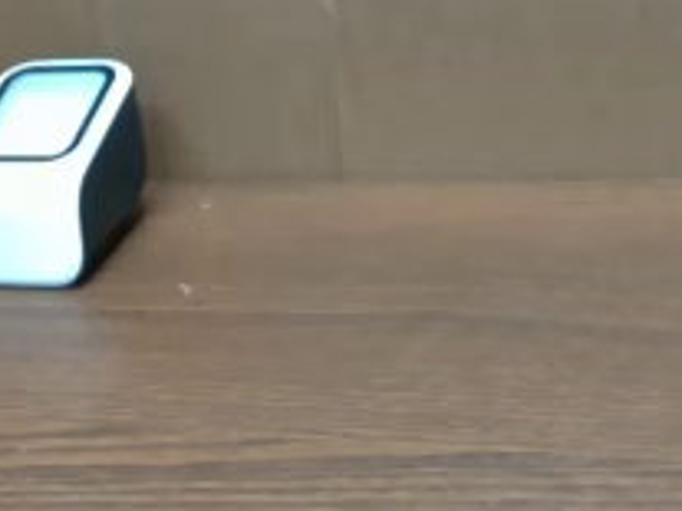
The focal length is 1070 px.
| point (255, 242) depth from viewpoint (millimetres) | 594 |
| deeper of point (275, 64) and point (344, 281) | point (275, 64) |
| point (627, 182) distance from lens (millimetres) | 612 |
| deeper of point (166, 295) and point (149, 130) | point (149, 130) |
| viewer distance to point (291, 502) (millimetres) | 396 |
